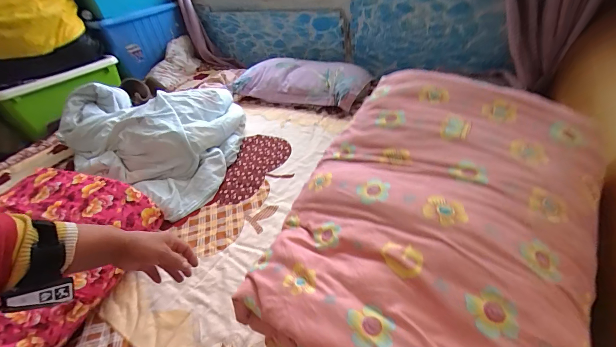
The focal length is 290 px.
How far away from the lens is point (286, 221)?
575mm

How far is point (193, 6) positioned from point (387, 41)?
1214 mm

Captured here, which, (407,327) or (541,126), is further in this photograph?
(541,126)

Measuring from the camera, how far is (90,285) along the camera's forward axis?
2.283 ft

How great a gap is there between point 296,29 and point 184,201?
4.137 feet

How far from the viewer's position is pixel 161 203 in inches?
36.73

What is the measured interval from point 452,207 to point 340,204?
0.568ft

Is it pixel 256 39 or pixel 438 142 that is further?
pixel 256 39

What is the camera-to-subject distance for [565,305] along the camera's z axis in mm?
343

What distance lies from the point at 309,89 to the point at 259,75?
0.29 metres

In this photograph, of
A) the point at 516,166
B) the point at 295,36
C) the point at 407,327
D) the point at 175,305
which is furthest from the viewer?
the point at 295,36

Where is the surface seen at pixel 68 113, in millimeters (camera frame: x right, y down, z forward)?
(-1019, -252, 1228)

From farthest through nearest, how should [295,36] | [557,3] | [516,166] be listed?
[295,36], [557,3], [516,166]

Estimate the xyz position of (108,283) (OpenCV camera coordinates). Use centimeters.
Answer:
(-50.4, 27.6, 72.9)

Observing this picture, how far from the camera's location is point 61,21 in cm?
144.9

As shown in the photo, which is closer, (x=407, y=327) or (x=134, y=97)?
(x=407, y=327)

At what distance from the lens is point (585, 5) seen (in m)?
1.00

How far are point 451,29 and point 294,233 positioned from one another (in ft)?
4.65

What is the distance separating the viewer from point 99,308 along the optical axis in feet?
2.45

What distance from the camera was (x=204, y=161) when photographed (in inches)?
41.65

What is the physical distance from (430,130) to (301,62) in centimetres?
123.7

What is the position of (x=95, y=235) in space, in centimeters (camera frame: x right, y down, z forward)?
(-32.0, 9.4, 43.5)

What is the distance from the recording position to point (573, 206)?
43.2 cm
